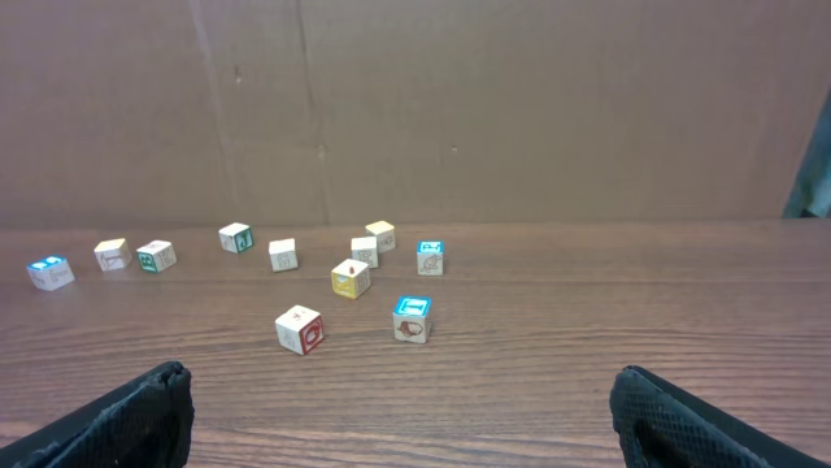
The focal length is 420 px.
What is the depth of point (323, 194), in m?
0.637
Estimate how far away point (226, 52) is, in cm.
56.3
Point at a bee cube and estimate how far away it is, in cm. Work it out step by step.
Position in the image: (49, 272)
Edge pixels: (44, 258), (56, 288)
Span in the image = sqrt((56 - 44)^2 + (288 - 258)^2) = 32 px
Physical span ≈ 3.9 cm
Distance from the camera = focal length * physical span / span in the image = 420 * 3.9 / 32 = 51.2 cm
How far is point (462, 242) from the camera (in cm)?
57.7
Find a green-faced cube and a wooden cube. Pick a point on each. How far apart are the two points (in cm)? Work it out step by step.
Green-faced cube: at (235, 234), depth ≈ 56.7 cm
Wooden cube: at (299, 325), depth ≈ 37.7 cm
Difference in the image plane ≈ 15.9 cm
Depth difference = 56.7 - 37.7 = 19.0 cm
Distance = sqrt(difference in the image plane^2 + depth difference^2) = sqrt(15.9^2 + 19.0^2) = 24.8 cm
